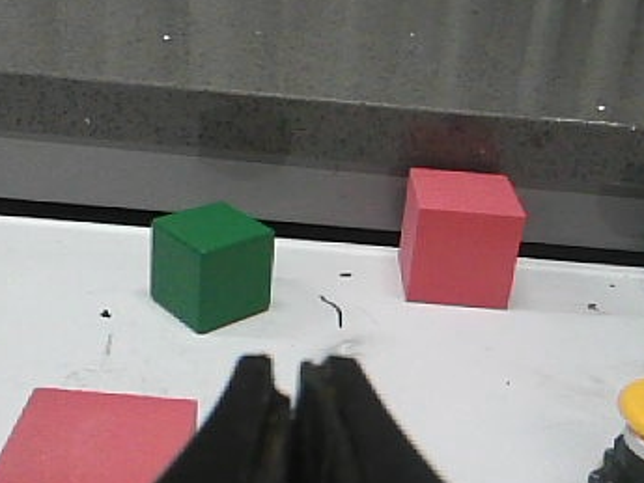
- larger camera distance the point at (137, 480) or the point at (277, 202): point at (277, 202)
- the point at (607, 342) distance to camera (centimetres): 50.6
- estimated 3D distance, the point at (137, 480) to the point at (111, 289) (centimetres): 23.4
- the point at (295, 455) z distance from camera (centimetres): 10.8
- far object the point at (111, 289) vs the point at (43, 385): point at (111, 289)
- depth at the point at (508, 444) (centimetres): 41.6
